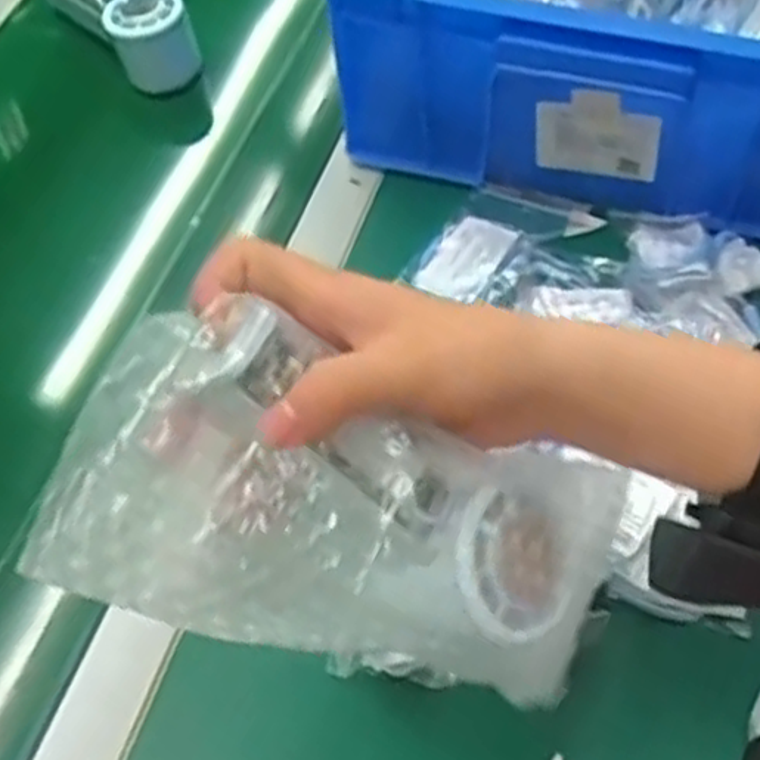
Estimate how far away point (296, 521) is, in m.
0.299
